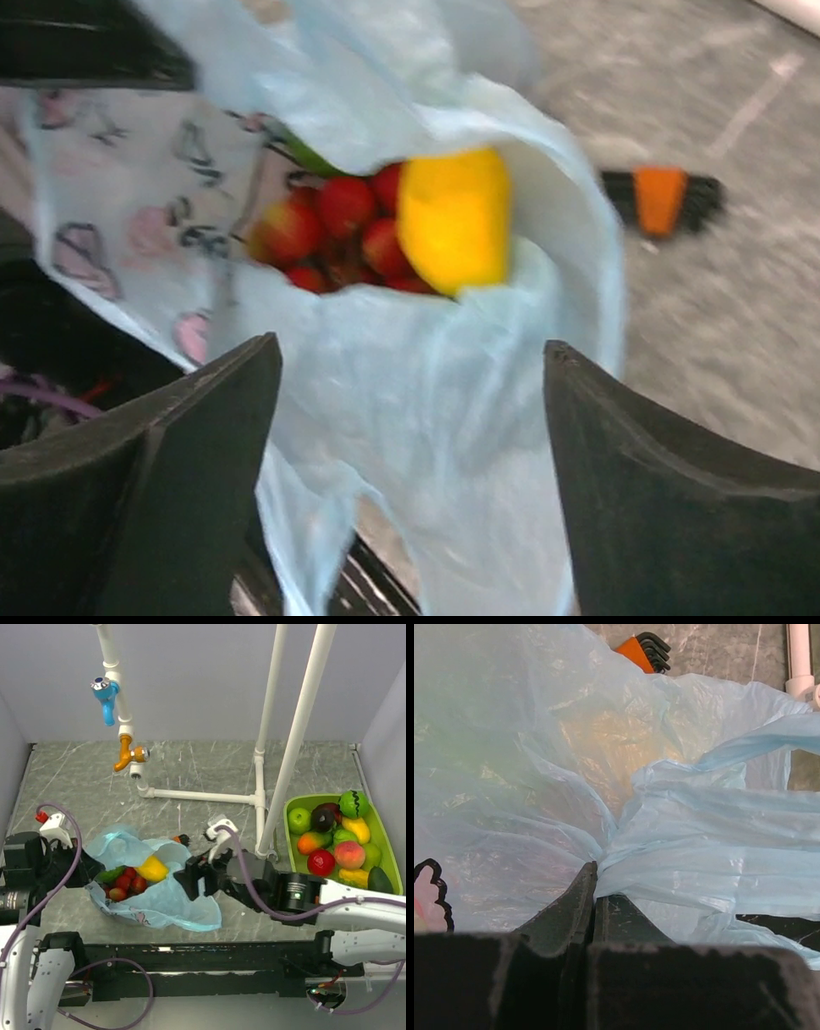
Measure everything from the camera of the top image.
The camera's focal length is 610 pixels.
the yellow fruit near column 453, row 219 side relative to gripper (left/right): right
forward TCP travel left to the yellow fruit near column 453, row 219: 0.129 metres
